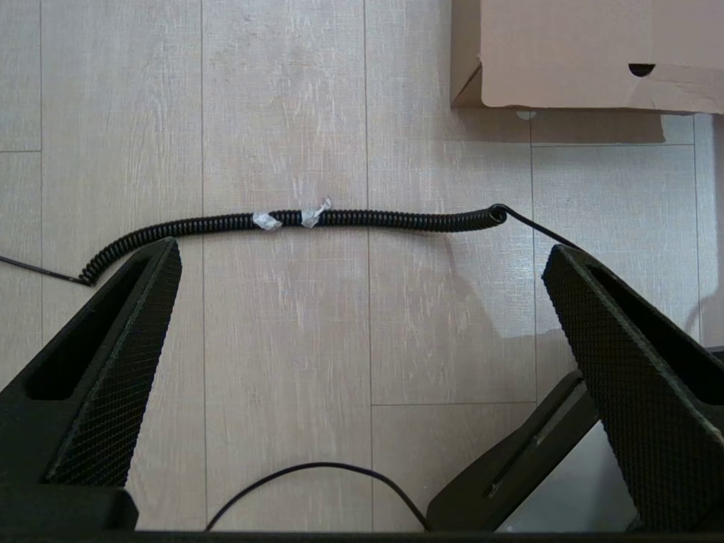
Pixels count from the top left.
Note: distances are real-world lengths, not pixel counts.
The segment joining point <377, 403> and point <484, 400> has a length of 136 millimetres.
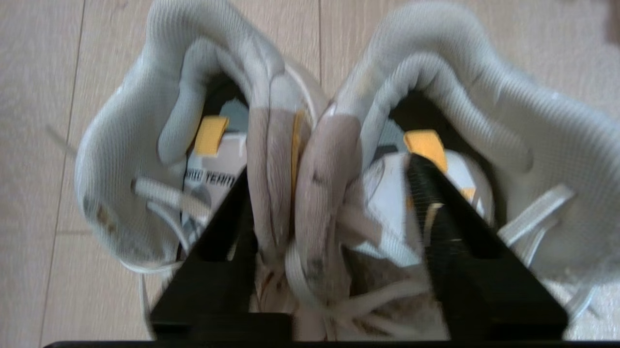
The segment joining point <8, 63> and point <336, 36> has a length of 314 millimetres.
